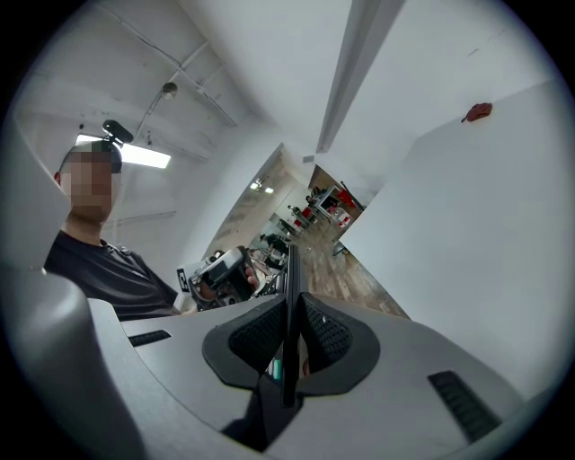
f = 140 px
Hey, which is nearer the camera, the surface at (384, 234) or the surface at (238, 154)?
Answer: The surface at (384, 234).
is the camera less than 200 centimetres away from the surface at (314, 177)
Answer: No.
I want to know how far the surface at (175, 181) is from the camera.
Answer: 191 centimetres.
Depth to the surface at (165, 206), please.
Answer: 202 centimetres.
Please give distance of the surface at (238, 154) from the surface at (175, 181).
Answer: 124 centimetres.
